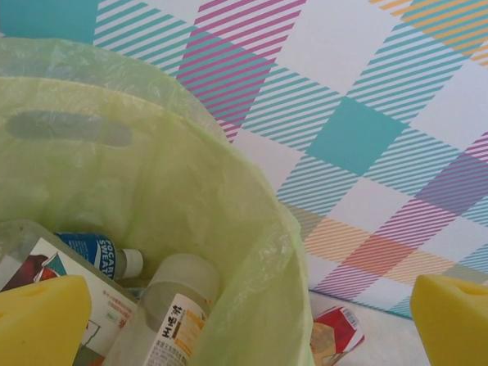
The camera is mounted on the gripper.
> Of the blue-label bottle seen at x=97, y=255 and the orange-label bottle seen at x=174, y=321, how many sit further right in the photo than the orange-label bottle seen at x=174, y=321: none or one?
none
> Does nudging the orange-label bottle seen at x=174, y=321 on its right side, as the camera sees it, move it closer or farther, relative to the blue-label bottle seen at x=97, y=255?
closer
